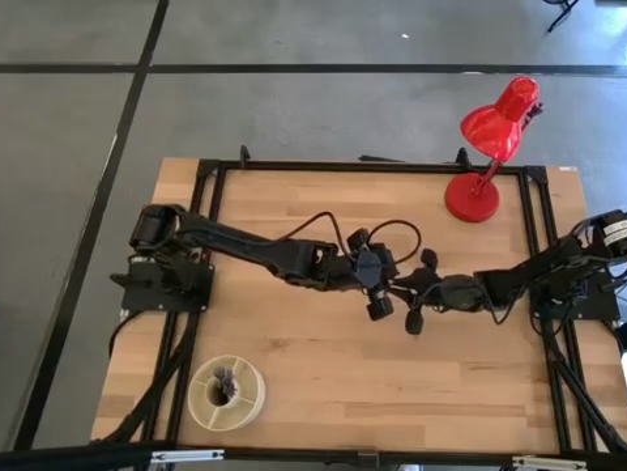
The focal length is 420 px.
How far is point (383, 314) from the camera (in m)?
0.79
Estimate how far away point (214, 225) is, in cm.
67.8
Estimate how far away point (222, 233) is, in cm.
68.0
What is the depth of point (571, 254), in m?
0.70
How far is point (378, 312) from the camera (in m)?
0.79
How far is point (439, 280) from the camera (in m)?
0.88
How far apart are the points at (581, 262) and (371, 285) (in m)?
0.37
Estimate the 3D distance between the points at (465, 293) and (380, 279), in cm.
16.5
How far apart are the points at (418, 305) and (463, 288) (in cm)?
14.1
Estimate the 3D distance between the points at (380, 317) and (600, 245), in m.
0.41
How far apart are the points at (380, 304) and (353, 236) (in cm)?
15.3
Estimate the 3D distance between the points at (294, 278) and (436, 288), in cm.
31.9
